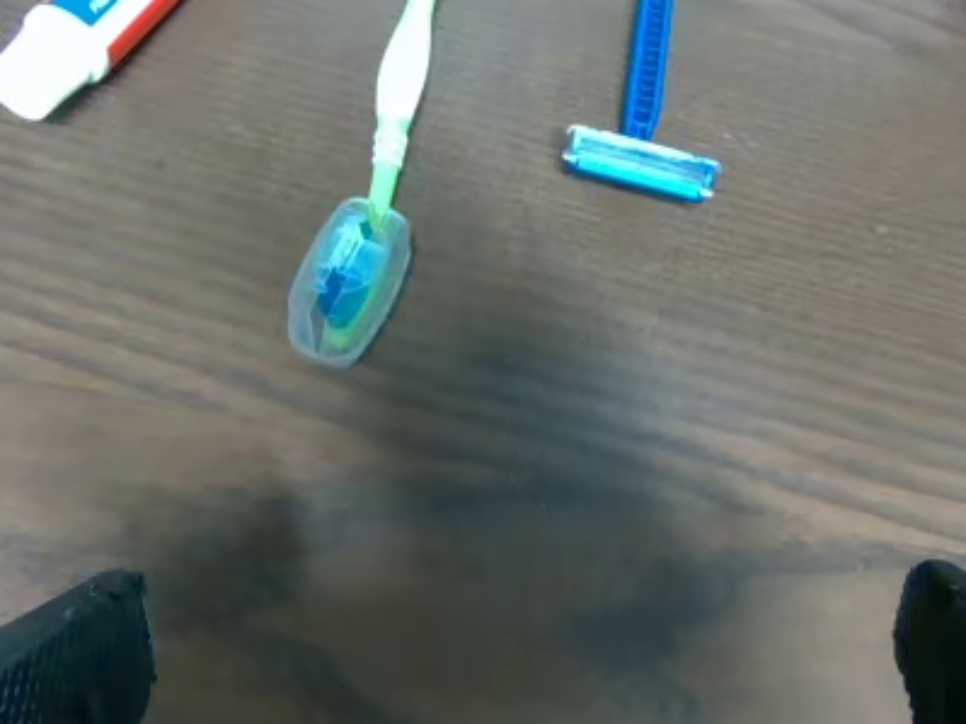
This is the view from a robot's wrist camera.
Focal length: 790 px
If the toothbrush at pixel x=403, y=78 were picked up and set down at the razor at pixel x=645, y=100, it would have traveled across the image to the right.
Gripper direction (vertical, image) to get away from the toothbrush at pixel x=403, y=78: down.
